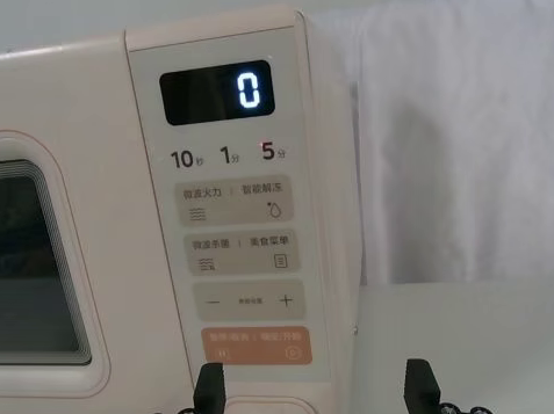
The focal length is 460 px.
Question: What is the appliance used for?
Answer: Heating food

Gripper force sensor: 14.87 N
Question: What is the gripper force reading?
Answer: The gripper force reading is 14.87 N.

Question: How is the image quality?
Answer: Slightly soft and dim

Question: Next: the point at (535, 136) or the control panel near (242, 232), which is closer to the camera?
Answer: the control panel near (242, 232)

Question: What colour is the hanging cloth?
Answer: White

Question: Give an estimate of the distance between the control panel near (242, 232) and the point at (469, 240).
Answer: approximately 0.41 metres

